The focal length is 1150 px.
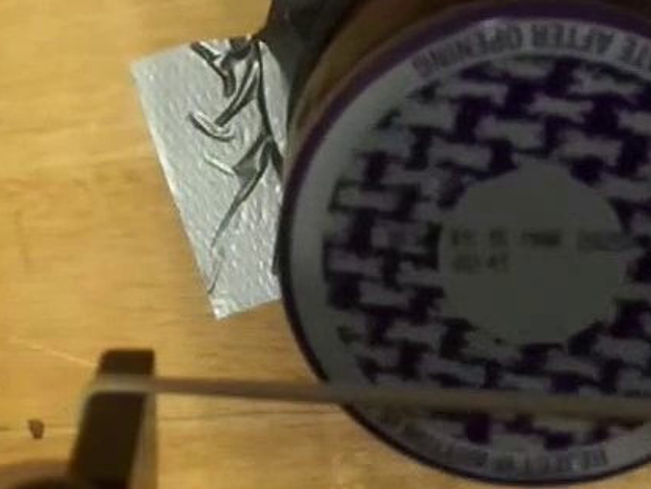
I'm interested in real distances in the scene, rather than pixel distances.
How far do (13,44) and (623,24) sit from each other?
0.183m

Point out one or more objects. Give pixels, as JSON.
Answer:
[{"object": "thin pale rubber band", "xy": [532, 398]}]

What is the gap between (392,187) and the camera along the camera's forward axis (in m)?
0.155

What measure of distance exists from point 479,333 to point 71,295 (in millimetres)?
172

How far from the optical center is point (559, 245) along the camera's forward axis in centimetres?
15.5

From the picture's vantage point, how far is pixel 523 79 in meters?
0.148

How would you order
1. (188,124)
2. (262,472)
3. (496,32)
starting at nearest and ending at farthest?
(496,32) < (188,124) < (262,472)

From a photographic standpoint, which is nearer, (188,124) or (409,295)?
(409,295)

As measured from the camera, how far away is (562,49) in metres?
0.146

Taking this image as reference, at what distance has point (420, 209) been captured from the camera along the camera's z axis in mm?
156

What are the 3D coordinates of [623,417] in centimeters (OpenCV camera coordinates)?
(4.0, 2.4, 16.0)

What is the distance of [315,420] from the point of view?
1.029 feet

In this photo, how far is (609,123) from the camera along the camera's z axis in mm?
149

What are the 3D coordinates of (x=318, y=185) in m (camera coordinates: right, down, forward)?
(-0.001, -0.008, 0.156)

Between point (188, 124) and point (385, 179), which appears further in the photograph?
point (188, 124)

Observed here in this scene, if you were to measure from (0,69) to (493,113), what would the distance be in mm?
174

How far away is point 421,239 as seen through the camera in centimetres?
15.7

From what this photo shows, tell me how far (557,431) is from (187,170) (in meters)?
0.150
